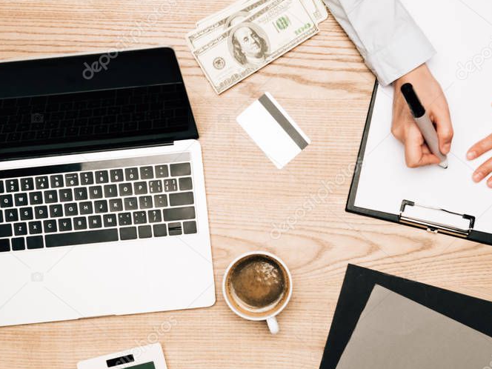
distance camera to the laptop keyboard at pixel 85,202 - 750mm
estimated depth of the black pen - 695mm
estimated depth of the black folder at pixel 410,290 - 763mm
